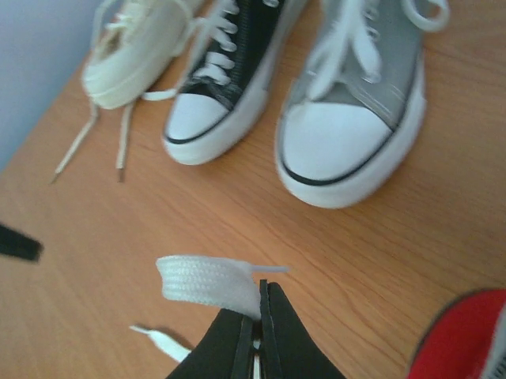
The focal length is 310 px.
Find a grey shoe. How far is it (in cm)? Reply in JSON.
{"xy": [352, 118], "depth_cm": 17.5}
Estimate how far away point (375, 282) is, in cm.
17.9
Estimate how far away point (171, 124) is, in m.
0.268
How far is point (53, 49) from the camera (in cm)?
52.6
